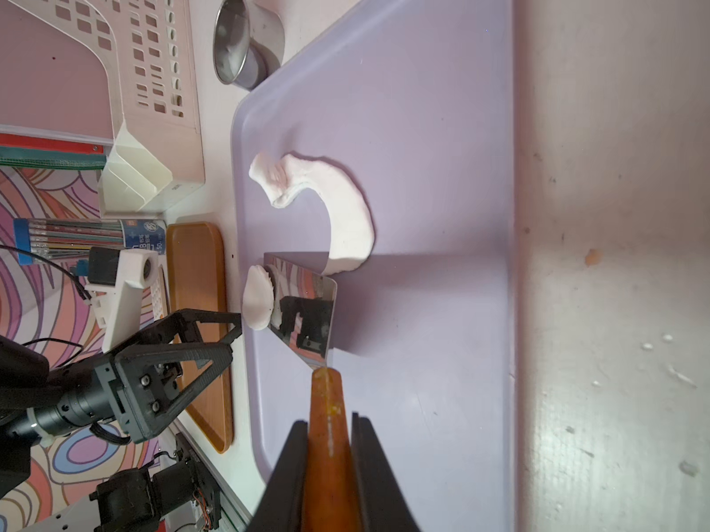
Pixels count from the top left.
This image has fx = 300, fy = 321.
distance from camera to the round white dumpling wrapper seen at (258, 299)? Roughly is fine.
About 29 centimeters from the camera.

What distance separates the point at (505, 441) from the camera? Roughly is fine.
I'd estimate 16 centimeters.

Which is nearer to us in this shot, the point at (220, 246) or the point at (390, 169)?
That would be the point at (390, 169).

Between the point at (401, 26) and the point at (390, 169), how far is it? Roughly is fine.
They're about 8 centimeters apart.

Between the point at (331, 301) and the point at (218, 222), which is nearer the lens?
Should be the point at (331, 301).

